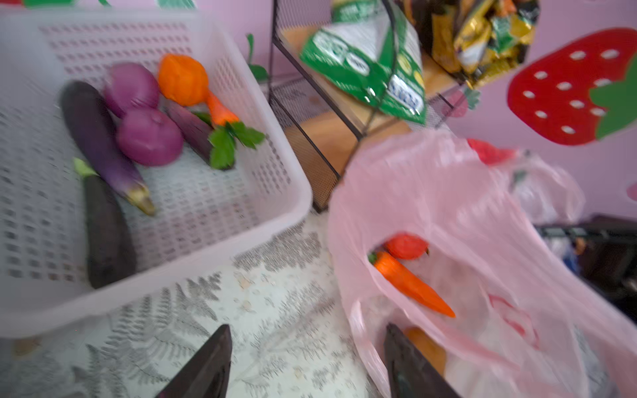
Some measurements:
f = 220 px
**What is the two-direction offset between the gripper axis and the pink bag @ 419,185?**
Right: 8.8 cm, then up: 2.5 cm

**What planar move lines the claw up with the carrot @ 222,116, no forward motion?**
Left: 11.4 cm, then up: 5.7 cm

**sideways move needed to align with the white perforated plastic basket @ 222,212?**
Left: 11.9 cm

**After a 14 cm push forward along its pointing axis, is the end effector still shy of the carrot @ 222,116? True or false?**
True

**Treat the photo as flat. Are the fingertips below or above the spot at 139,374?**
Above

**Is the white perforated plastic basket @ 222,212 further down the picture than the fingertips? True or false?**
False

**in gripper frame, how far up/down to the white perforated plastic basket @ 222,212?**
Down: 5.7 cm

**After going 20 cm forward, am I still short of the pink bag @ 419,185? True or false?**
False

